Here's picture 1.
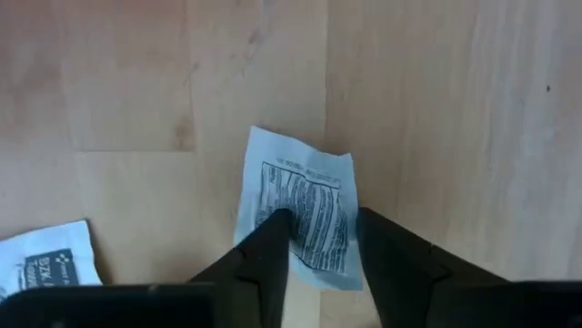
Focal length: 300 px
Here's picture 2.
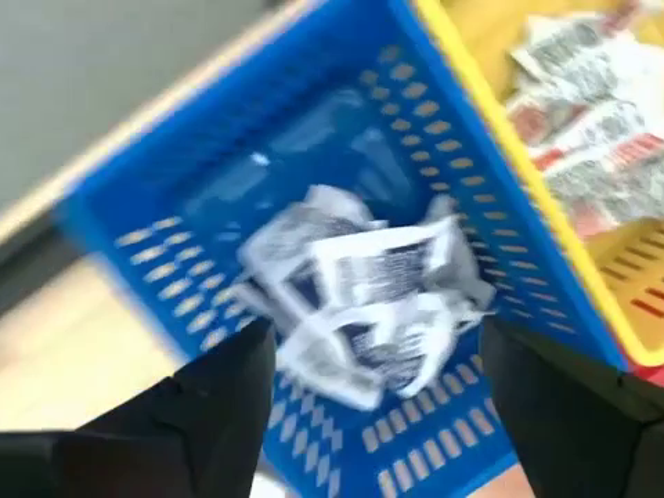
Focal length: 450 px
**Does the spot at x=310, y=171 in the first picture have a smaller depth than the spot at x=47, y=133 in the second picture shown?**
Yes

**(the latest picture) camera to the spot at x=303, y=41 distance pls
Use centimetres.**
12.4

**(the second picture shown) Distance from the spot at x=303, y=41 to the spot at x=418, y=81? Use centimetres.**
3.6

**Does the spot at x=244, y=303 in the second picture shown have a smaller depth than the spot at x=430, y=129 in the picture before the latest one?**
No

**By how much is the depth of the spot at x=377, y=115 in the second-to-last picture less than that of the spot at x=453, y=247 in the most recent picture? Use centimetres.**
8.0

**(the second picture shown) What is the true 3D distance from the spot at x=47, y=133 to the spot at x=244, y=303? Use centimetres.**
10.0

